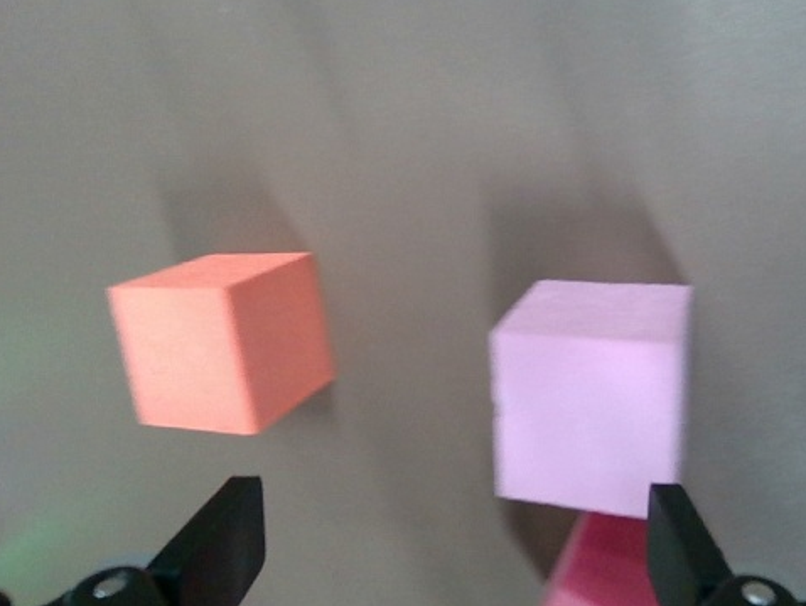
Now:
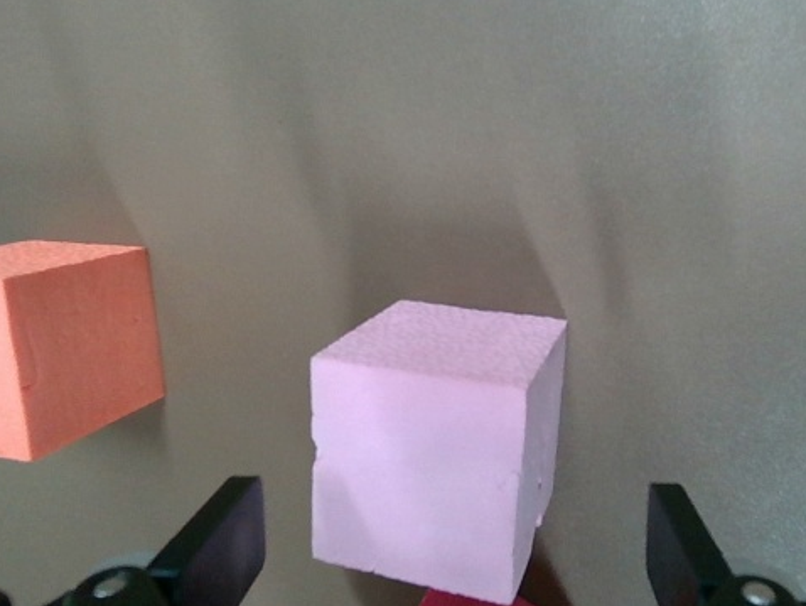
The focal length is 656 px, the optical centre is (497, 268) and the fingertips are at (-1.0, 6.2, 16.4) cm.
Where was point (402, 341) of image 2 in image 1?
[558, 314]
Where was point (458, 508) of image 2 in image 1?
[624, 445]
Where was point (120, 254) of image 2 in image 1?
[295, 259]
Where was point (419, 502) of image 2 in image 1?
[590, 442]
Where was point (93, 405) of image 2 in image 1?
[288, 387]
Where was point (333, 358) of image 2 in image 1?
[508, 331]
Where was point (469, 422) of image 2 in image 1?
[630, 374]
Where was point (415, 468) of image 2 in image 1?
[586, 415]
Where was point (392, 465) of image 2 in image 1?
[566, 414]
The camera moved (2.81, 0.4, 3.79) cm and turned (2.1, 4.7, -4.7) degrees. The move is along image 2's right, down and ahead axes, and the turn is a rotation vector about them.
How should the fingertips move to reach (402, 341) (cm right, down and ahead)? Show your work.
Same point in image 1: (558, 314)
Lens distortion: small
With the camera's turn undone = (558, 314) rotated by (-2.1, -4.7, 4.7) degrees = (499, 341)
Disparity in x = 499 - 402 = 97 px
Pixels from centre = 499 - 497 = 2 px
Depth = (focal length · move right - pixels from centre · move ahead) / disparity = (656 · 2.81 - 2 · 3.79) / 97 = (1843.36 - 7.58) / 97 = 1835.78 / 97 = 18.9 cm
Right of the camera = (x - centre x) · depth / focal length = (402 - 497) · 18.9 / 656 = -2.7 cm
Down from the camera = (y - centre y) · depth / focal length = (341 - 268) · 18.9 / 656 = 2.1 cm
From the fingertips = (right, down, depth) - fingertips = (-2.7, 2.1, 18.9) - (-1.0, 6.2, 16.4) = (-1.7, -4.1, 2.5) cm
Would closing now pinch that exact spot? no
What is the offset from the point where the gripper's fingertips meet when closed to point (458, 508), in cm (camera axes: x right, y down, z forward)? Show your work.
Same point in image 1: (624, 445)
Lens distortion: small
With the camera's turn undone = (624, 445) rotated by (-2.1, -4.7, 4.7) degrees = (554, 476)
Disparity in x = 554 - 458 = 96 px
Pixels from centre = 554 - 497 = 57 px
Depth = (focal length · move right - pixels from centre · move ahead) / disparity = (656 · 2.81 - 57 · 3.79) / 96 = (1843.36 - 216.03) / 96 = 1627.33 / 96 = 17.0 cm
Right of the camera = (x - centre x) · depth / focal length = (458 - 497) · 17.0 / 656 = -1.0 cm
Down from the camera = (y - centre y) · depth / focal length = (508 - 268) · 17.0 / 656 = 6.2 cm
From the fingertips = (right, down, depth) - fingertips = (-1.0, 6.2, 17.0) - (-1.0, 6.2, 16.4) = (0.0, 0.0, 0.6) cm
Would closing now pinch that exact spot? yes
